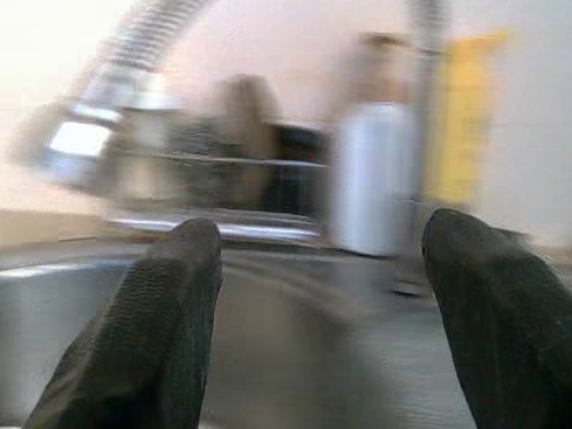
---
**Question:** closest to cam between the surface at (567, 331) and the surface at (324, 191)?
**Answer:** The surface at (567, 331)

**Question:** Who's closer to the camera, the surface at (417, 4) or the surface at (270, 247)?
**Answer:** The surface at (417, 4)

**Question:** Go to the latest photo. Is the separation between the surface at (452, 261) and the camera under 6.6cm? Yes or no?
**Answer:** No

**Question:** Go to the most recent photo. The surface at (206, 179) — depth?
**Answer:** 41.5cm

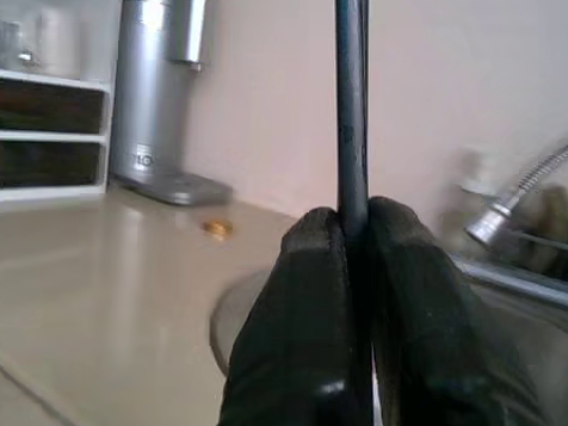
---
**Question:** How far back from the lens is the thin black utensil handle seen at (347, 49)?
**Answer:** 8.8cm

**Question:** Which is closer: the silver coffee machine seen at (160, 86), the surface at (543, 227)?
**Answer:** The surface at (543, 227)

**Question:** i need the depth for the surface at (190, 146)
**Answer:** 93.2cm

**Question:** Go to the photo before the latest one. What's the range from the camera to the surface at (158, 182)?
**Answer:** 43.2cm

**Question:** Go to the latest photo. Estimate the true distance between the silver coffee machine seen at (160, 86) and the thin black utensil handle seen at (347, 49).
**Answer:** 80.9cm

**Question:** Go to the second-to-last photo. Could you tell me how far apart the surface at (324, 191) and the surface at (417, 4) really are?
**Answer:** 16.4cm

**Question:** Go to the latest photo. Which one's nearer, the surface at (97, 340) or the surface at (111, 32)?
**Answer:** The surface at (97, 340)

